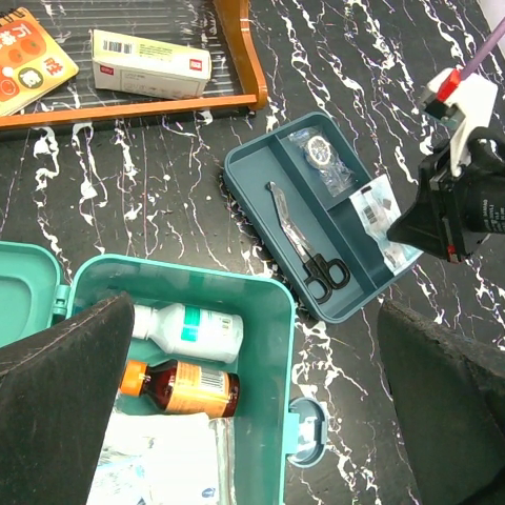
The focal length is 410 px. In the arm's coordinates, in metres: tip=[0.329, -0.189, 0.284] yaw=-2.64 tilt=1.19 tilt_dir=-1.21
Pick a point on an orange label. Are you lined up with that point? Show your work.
Orange label: at (200, 388)
Where the gripper would land if lowered straight down: (168, 349)
Offset right in the picture ≈ 0.028 m
Offset up in the picture ≈ -0.032 m
Picture right, in the arm's axes = (cos(yaw), sin(yaw)) = (cos(-2.64), sin(-2.64)) = (-0.877, -0.481)
Picture up, in the arm's axes = (-sin(yaw), cos(yaw)) = (0.481, -0.877)
Move = offset right * picture right + offset up * picture up = 0.028 * (-0.877, -0.481) + (-0.032) * (0.481, -0.877) = (-0.040, 0.015) m
Target = tip + move = (0.329, -0.189) + (-0.040, 0.015) = (0.289, -0.174) m
Distance to move = sqrt((-0.040)^2 + 0.015^2) = 0.043 m
Lined up (within 0.02 m)? 0.043 >= 0.02, so no
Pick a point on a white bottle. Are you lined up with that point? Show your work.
White bottle: at (186, 330)
Where the gripper would land if lowered straight down: (168, 349)
Offset right in the picture ≈ 0.013 m
Offset up in the picture ≈ 0.016 m
Picture right, in the arm's axes = (cos(yaw), sin(yaw)) = (cos(-2.64), sin(-2.64)) = (-0.877, -0.481)
Picture up, in the arm's axes = (-sin(yaw), cos(yaw)) = (0.481, -0.877)
Move = offset right * picture right + offset up * picture up = 0.013 * (-0.877, -0.481) + 0.016 * (0.481, -0.877) = (-0.004, -0.020) m
Target = tip + move = (0.329, -0.189) + (-0.004, -0.020) = (0.325, -0.209) m
Distance to move = sqrt((-0.004)^2 + (-0.020)^2) = 0.02040 m
Lined up (within 0.02 m)? 0.02040 >= 0.02, so no
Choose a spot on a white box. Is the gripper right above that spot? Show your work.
White box: at (130, 63)
Where the gripper would land if lowered straight down: (168, 349)
Offset right in the picture ≈ -0.057 m
Offset up in the picture ≈ 0.264 m
Picture right, in the arm's axes = (cos(yaw), sin(yaw)) = (cos(-2.64), sin(-2.64)) = (-0.877, -0.481)
Picture up, in the arm's axes = (-sin(yaw), cos(yaw)) = (0.481, -0.877)
Move = offset right * picture right + offset up * picture up = -0.057 * (-0.877, -0.481) + 0.264 * (0.481, -0.877) = (0.177, -0.204) m
Target = tip + move = (0.329, -0.189) + (0.177, -0.204) = (0.506, -0.393) m
Distance to move = sqrt(0.177^2 + (-0.204)^2) = 0.270 m
Lined up (within 0.02 m)? 0.270 >= 0.02, so no
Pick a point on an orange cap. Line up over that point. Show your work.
Orange cap: at (135, 372)
Where the gripper would land if lowered straight down: (168, 349)
Offset right in the picture ≈ -0.026 m
Offset up in the picture ≈ -0.020 m
Picture right, in the arm's axes = (cos(yaw), sin(yaw)) = (cos(-2.64), sin(-2.64)) = (-0.877, -0.481)
Picture up, in the arm's axes = (-sin(yaw), cos(yaw)) = (0.481, -0.877)
Move = offset right * picture right + offset up * picture up = -0.026 * (-0.877, -0.481) + (-0.020) * (0.481, -0.877) = (0.013, 0.030) m
Target = tip + move = (0.329, -0.189) + (0.013, 0.030) = (0.342, -0.159) m
Distance to move = sqrt(0.013^2 + 0.030^2) = 0.033 m
Lined up before the move (within 0.02 m)? 0.033 >= 0.02, so no
